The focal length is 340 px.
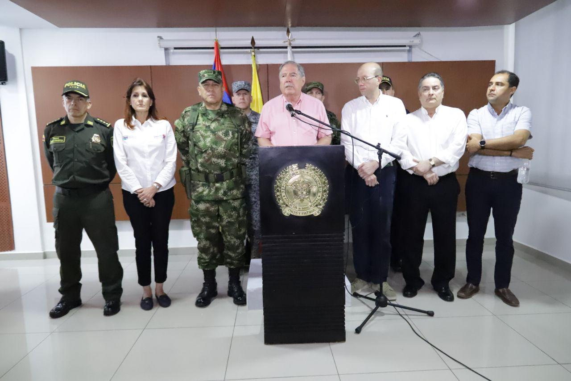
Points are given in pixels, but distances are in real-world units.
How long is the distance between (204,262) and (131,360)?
881mm

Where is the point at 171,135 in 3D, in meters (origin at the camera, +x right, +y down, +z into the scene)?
(-0.91, -0.45, 2.71)

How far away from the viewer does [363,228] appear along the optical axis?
2.78 meters

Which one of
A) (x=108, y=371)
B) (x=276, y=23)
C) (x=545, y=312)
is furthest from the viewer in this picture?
(x=276, y=23)

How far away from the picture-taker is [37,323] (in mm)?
2539

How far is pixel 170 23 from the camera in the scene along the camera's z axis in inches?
143

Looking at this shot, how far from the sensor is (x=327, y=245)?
6.77 feet

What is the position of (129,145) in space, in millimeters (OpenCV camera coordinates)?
(-1192, -341, 2566)

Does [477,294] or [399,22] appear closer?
[477,294]

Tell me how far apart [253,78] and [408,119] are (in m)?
1.87

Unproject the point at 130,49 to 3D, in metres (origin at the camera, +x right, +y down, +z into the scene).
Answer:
(-1.78, -1.62, 3.86)

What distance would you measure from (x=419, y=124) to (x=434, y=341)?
159 cm

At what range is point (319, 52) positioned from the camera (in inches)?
155

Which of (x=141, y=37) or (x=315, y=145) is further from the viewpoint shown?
(x=141, y=37)

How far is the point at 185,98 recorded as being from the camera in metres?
3.80

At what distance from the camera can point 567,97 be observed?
3.38 m

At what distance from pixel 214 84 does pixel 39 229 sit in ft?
10.1

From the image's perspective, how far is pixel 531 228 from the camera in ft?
12.6

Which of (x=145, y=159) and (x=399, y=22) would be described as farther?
(x=399, y=22)

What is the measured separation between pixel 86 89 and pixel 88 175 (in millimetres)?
648

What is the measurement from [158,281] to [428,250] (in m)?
3.15

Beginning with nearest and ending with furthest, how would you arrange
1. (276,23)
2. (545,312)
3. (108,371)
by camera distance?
(108,371), (545,312), (276,23)

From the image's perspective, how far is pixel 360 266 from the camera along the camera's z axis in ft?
9.43
